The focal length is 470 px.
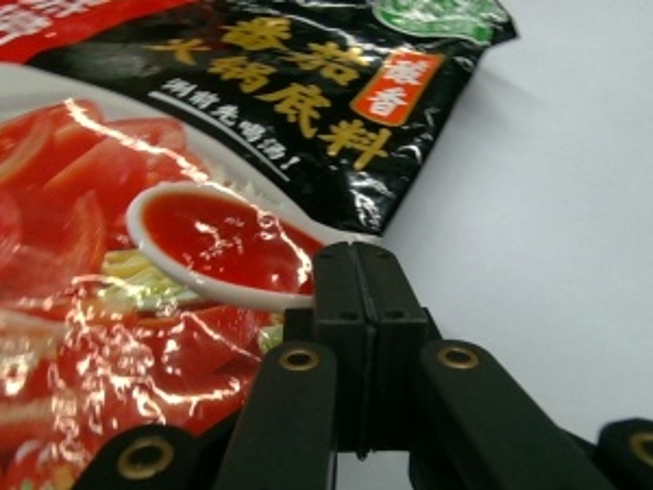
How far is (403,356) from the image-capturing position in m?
0.075

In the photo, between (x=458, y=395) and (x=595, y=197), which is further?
(x=595, y=197)

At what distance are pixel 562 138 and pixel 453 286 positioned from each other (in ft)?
0.250

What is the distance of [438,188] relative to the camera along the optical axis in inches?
6.14

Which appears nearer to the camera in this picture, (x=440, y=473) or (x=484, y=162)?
(x=440, y=473)

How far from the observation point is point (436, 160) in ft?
0.532

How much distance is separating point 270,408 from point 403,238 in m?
0.095

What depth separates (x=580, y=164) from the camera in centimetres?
16.5

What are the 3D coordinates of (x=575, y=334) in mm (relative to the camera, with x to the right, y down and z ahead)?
(69, 25, 132)

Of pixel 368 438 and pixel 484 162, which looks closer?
pixel 368 438

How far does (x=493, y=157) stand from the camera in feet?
0.538

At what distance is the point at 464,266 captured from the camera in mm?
142

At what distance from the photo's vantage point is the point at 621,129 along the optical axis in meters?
0.174

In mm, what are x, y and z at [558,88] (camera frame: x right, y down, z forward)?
(89, -60, 184)

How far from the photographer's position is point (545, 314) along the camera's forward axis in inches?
5.32

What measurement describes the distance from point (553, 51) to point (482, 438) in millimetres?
189

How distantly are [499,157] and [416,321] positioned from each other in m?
0.110
